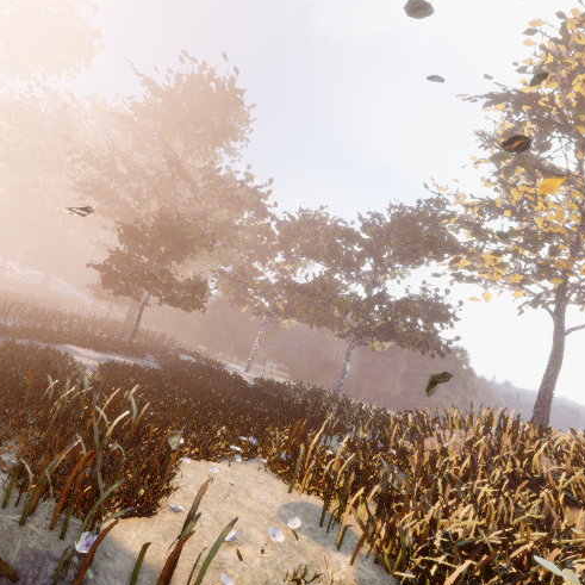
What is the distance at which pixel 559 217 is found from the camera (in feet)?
85.9

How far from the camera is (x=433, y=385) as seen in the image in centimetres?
230

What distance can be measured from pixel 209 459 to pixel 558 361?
97.1 feet

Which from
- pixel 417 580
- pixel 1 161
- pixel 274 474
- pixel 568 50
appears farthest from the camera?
pixel 1 161

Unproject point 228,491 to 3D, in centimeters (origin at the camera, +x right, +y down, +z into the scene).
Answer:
(-124, 374, 708)

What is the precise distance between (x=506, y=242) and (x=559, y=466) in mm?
15409

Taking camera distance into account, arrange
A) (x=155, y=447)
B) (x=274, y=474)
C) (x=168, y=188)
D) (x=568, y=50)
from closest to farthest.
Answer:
(x=155, y=447) < (x=274, y=474) < (x=568, y=50) < (x=168, y=188)

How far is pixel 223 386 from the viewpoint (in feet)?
64.7

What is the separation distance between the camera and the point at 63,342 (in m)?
19.3

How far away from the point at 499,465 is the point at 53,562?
12059mm

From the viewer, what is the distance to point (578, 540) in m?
8.26

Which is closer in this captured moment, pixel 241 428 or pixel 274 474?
pixel 274 474

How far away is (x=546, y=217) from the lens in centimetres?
2707

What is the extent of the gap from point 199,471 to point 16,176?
209 ft

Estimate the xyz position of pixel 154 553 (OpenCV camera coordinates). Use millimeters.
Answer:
(-1744, 3260, 4648)

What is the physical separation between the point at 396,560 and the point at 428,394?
19.2 ft

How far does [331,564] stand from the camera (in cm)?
588

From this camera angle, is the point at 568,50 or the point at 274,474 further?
the point at 568,50

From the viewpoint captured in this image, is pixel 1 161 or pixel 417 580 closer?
pixel 417 580

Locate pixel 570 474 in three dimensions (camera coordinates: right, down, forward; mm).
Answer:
(7376, 4884, 10767)

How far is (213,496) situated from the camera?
6699 mm

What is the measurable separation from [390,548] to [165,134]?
38679mm

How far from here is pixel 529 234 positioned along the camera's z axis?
79.6ft
